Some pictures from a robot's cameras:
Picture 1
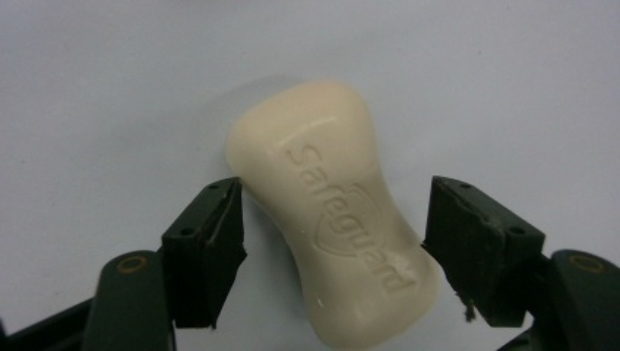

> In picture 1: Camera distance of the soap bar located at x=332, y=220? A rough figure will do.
About 101 millimetres.
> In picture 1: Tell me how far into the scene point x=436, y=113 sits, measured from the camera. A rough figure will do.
Looks like 141 millimetres.
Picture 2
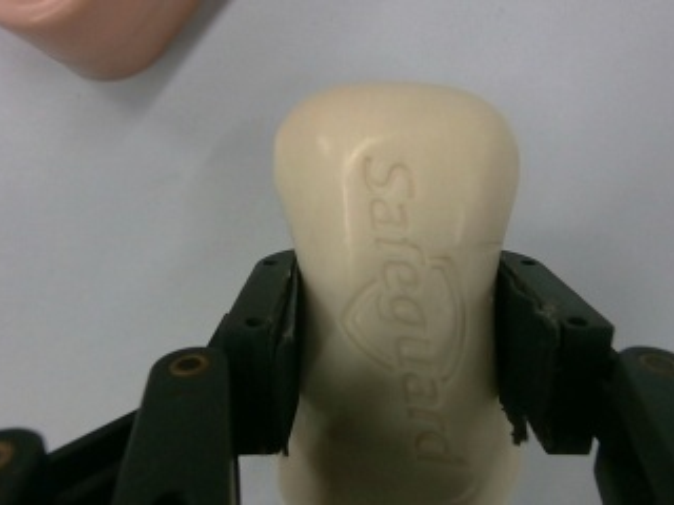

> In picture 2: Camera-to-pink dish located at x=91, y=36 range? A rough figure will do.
120 millimetres, roughly.
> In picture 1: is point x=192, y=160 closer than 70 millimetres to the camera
No
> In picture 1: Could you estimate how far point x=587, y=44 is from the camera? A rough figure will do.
The depth is 160 millimetres.
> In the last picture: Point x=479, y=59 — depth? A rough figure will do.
It's 134 millimetres away.
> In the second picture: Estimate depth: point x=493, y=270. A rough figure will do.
Maybe 86 millimetres.
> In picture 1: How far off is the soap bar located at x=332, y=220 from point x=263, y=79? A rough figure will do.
Around 63 millimetres, point to point.
